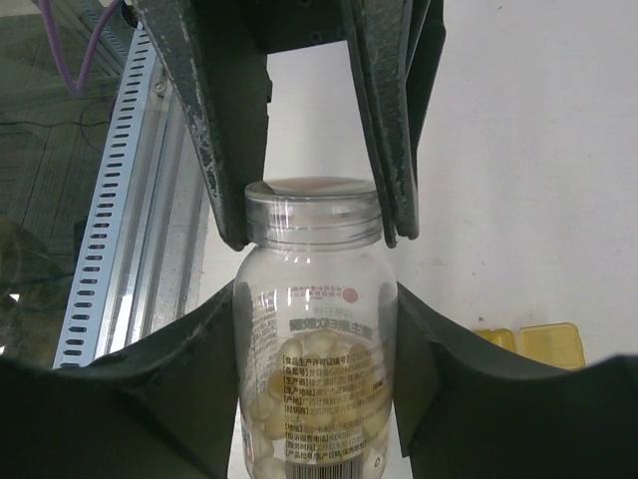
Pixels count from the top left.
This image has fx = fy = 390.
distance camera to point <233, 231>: 4 inches
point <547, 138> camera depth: 13 inches
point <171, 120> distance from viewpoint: 16 inches
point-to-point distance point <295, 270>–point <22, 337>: 17 inches
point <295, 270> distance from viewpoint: 4 inches
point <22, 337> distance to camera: 16 inches
